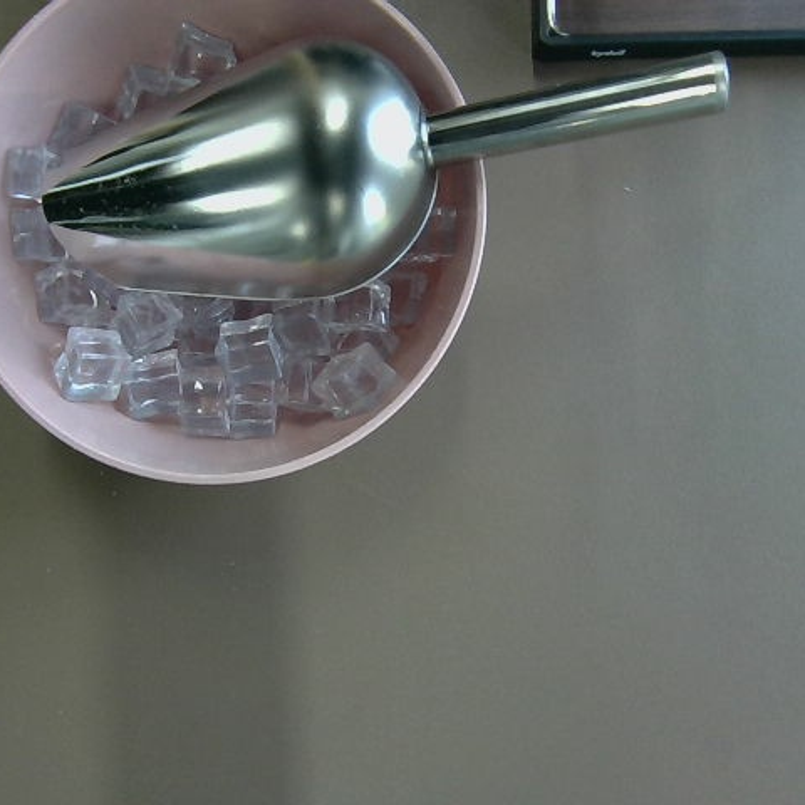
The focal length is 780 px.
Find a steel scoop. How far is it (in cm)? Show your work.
Location: (285, 185)
Endpoints: (338, 42), (425, 220)
Span in pixels = sqrt((425 - 338)^2 + (220 - 42)^2) = 198 px
Actual span: about 6.8 cm
Depth = focal length * actual span / span in pixels = 780 * 6.8 / 198 = 26.8 cm
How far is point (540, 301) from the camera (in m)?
0.371
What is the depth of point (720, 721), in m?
0.360
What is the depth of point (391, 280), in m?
0.324
